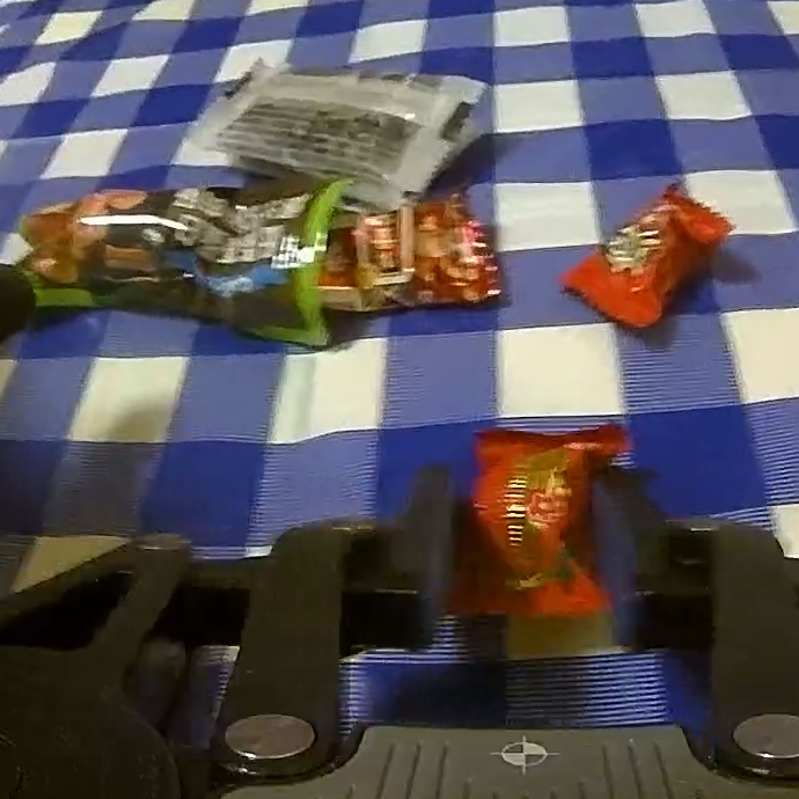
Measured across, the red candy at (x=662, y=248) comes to 2.0 cm.
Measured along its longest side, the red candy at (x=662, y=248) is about 3.6 cm.
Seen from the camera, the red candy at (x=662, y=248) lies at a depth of 20.4 cm.
